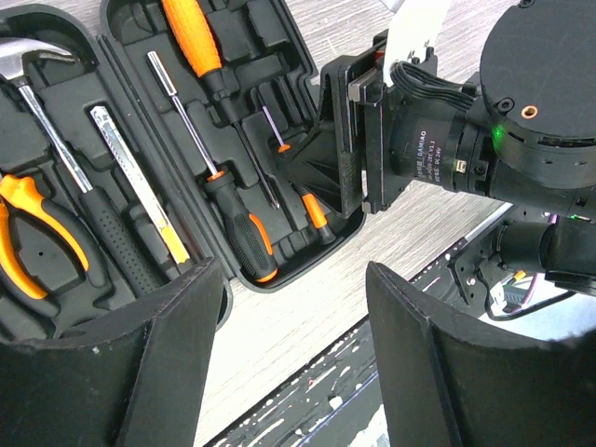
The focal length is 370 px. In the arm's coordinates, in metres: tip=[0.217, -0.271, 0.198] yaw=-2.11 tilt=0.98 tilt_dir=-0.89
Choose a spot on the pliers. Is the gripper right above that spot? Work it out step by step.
Pliers: at (20, 191)
Where the gripper would land: (205, 247)
Error right in the picture ≈ -0.119 m
Error up in the picture ≈ 0.038 m
Picture right, in the arm's axes = (cos(yaw), sin(yaw)) = (cos(-2.11), sin(-2.11)) = (-0.513, -0.858)
Picture up, in the arm's axes = (-sin(yaw), cos(yaw)) = (0.858, -0.513)
Move = error right * picture right + error up * picture up = -0.119 * (-0.513, -0.858) + 0.038 * (0.858, -0.513) = (0.094, 0.083) m
Target = tip + move = (0.217, -0.271) + (0.094, 0.083) = (0.311, -0.188) m
Distance to move = sqrt(0.094^2 + 0.083^2) = 0.125 m
Lined up (within 0.02 m)? 0.125 >= 0.02, so no
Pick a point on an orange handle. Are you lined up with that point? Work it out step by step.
Orange handle: at (184, 16)
Where the gripper would land: (205, 247)
Error right in the picture ≈ -0.019 m
Error up in the picture ≈ 0.173 m
Picture right, in the arm's axes = (cos(yaw), sin(yaw)) = (cos(-2.11), sin(-2.11)) = (-0.513, -0.858)
Picture up, in the arm's axes = (-sin(yaw), cos(yaw)) = (0.858, -0.513)
Move = error right * picture right + error up * picture up = -0.019 * (-0.513, -0.858) + 0.173 * (0.858, -0.513) = (0.158, -0.072) m
Target = tip + move = (0.217, -0.271) + (0.158, -0.072) = (0.375, -0.343) m
Distance to move = sqrt(0.158^2 + (-0.072)^2) = 0.174 m
Lined up (within 0.02 m)? 0.174 >= 0.02, so no
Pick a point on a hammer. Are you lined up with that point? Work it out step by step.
Hammer: at (17, 51)
Where the gripper would land: (205, 247)
Error right in the picture ≈ -0.121 m
Error up in the picture ≈ 0.127 m
Picture right, in the arm's axes = (cos(yaw), sin(yaw)) = (cos(-2.11), sin(-2.11)) = (-0.513, -0.858)
Picture up, in the arm's axes = (-sin(yaw), cos(yaw)) = (0.858, -0.513)
Move = error right * picture right + error up * picture up = -0.121 * (-0.513, -0.858) + 0.127 * (0.858, -0.513) = (0.171, 0.039) m
Target = tip + move = (0.217, -0.271) + (0.171, 0.039) = (0.388, -0.232) m
Distance to move = sqrt(0.171^2 + 0.039^2) = 0.175 m
Lined up (within 0.02 m)? 0.175 >= 0.02, so no
